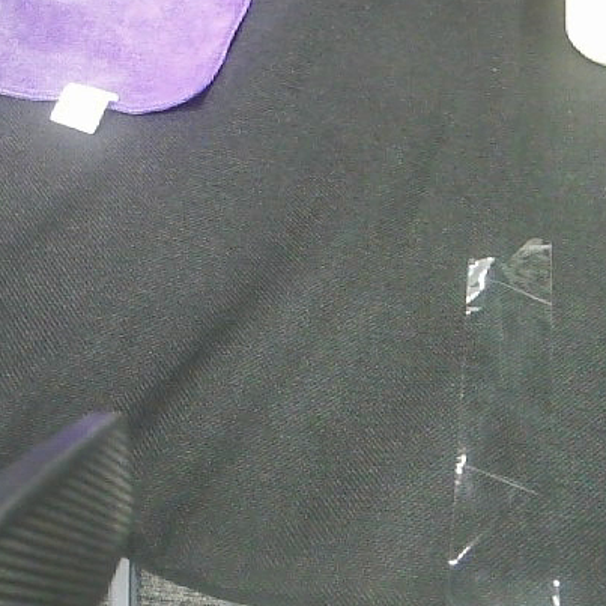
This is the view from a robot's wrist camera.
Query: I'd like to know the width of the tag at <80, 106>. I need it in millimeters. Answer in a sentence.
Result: The estimated width of the tag at <80, 106> is 29 mm.
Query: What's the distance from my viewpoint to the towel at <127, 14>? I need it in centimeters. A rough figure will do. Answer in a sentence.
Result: From where the picture was taken, the towel at <127, 14> is about 49 cm away.
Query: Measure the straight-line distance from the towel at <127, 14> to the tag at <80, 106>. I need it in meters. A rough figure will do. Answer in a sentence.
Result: The real-world distance between the towel at <127, 14> and the tag at <80, 106> is approximately 0.08 m.
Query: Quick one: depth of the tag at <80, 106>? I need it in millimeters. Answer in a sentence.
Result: From where the picture was taken, the tag at <80, 106> is about 447 mm away.
